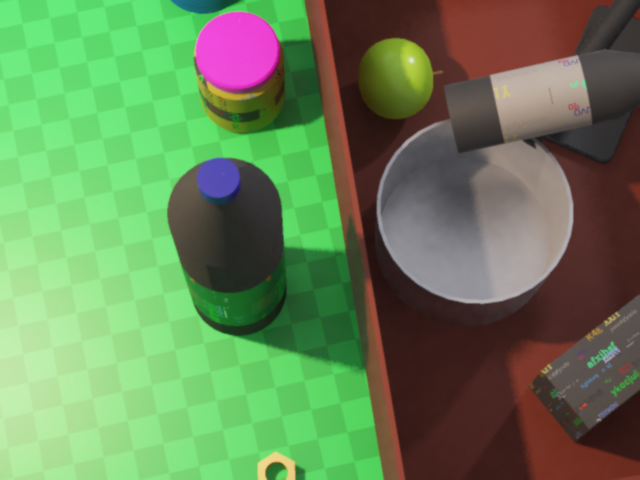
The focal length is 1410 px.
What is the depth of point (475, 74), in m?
1.36
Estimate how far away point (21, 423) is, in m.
1.26
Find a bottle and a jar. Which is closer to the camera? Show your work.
Bottle: pixel (230, 244), depth ≈ 104.7 cm
Jar: pixel (240, 72), depth ≈ 124.5 cm
Comparison: 104.7 < 124.5
Answer: bottle
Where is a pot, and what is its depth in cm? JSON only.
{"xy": [477, 215], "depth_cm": 131.4}
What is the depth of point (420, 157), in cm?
129.8
